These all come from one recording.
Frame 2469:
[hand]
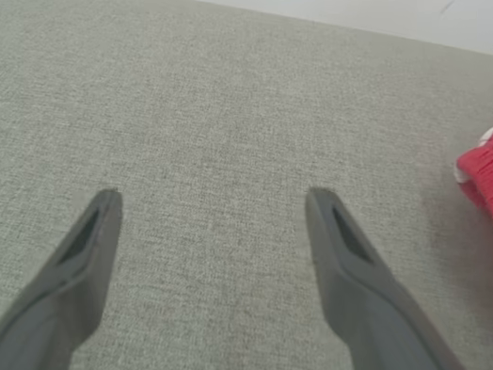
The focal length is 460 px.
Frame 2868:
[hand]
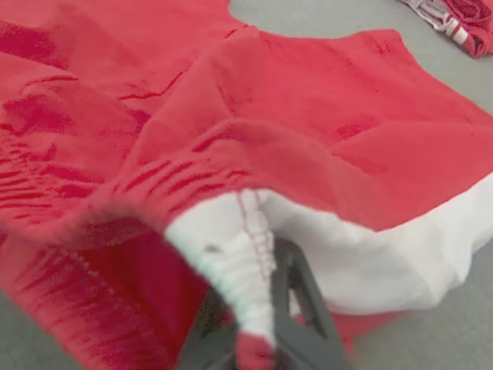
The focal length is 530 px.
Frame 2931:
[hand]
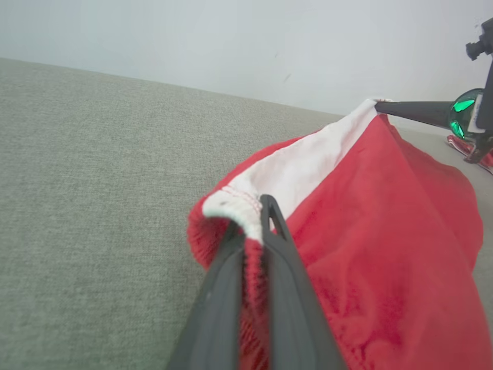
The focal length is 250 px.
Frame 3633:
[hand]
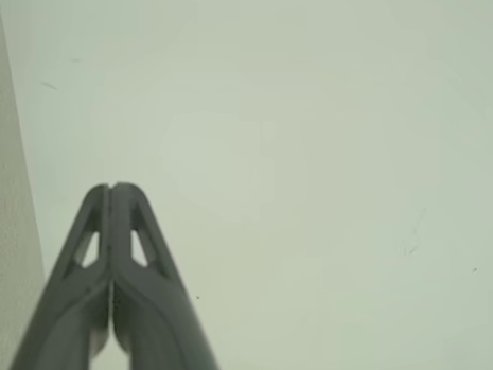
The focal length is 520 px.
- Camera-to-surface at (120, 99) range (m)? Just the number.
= 0.535
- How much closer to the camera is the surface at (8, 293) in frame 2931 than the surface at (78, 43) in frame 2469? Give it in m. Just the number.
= 0.210
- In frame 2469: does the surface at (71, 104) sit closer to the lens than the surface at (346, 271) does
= No
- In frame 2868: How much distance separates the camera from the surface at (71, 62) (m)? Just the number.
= 0.232
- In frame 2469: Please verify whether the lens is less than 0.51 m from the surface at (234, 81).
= Yes
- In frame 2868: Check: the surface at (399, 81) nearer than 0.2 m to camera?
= No
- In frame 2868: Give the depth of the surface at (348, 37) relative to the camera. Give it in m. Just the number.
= 0.358
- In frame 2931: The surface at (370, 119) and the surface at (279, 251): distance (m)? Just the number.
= 0.261
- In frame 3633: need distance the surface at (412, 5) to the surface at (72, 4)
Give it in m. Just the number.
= 0.327
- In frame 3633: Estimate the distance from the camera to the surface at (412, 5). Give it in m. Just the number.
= 0.539
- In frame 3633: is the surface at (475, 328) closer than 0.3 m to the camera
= No
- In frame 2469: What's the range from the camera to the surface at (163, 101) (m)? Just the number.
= 0.270
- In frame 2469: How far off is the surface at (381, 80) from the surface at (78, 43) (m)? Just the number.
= 0.220
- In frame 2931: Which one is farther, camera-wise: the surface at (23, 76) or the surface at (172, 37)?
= surface at (172, 37)
